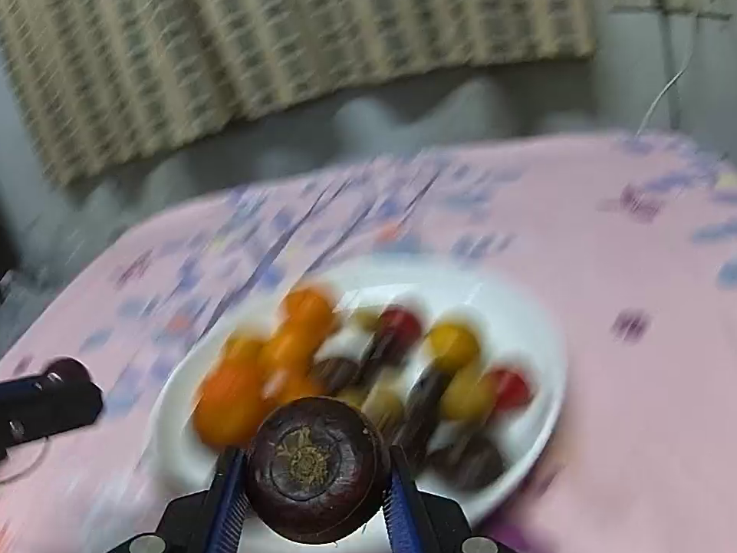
- If the image were rotated 180 degrees, which side would the white oval plate located at 518,334 be on, left or right?
- Left
- Which side, left or right, should the arm veer to avoid clipping the white oval plate located at 518,334?
- Left
